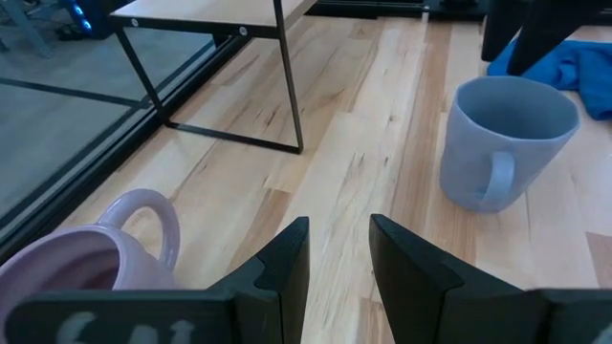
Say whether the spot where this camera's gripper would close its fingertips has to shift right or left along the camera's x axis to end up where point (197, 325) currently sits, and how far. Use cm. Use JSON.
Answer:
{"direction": "left", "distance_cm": 2.3}

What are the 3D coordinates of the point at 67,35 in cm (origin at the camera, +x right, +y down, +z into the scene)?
(-223.5, -129.2, 283.6)

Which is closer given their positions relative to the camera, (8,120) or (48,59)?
(8,120)

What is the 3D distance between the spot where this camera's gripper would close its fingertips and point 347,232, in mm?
186

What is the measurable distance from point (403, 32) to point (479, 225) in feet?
1.36

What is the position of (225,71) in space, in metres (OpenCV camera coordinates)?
(-0.141, -0.176, 0.520)

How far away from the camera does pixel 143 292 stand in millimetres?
36

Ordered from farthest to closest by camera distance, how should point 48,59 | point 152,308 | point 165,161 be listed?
point 48,59, point 165,161, point 152,308

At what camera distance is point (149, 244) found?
300 millimetres

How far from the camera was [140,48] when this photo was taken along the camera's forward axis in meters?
2.63

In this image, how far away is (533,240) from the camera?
26.9 cm

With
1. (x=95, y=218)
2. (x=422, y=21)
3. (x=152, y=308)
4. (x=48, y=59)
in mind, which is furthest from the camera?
(x=48, y=59)

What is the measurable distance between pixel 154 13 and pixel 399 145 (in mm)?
295

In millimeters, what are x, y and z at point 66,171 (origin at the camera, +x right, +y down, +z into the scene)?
(-1326, -22, 1676)

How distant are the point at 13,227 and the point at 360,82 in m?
0.45

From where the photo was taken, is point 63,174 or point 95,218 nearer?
point 95,218

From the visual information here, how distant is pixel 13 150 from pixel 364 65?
7.526 feet

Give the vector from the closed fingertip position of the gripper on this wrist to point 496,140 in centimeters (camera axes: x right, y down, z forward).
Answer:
(12.5, -4.4, 11.3)

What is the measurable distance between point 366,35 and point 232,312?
0.61 m

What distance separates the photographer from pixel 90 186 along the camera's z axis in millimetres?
355

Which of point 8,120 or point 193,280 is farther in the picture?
point 8,120

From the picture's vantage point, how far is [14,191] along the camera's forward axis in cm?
160.5

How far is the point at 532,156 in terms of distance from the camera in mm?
222

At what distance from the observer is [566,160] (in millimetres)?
327

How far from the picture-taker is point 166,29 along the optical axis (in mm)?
305

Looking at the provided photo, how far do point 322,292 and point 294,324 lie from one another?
19.1 cm

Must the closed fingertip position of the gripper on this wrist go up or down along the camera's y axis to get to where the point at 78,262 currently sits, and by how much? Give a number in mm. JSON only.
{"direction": "down", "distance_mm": 36}
